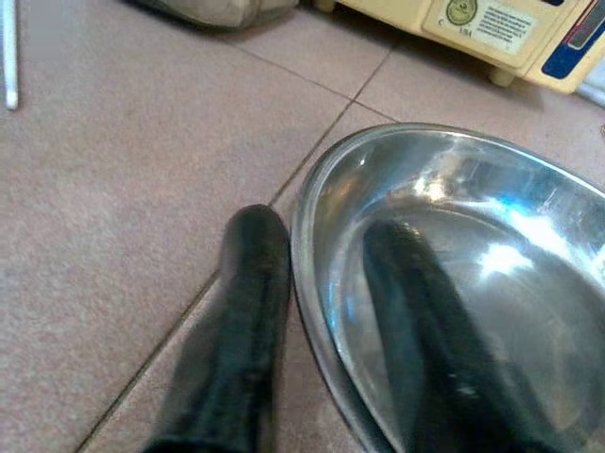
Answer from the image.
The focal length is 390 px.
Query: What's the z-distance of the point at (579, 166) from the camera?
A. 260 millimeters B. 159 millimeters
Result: A
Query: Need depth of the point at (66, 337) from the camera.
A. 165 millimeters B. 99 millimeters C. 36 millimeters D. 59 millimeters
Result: B
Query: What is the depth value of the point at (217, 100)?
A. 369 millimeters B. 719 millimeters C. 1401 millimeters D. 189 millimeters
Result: D
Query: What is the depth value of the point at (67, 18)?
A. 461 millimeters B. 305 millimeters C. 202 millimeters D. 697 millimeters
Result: C
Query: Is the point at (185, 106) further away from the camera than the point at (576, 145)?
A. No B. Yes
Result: A
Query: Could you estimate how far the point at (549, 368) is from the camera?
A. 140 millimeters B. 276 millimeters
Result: A
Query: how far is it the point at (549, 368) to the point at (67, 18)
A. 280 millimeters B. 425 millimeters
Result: A
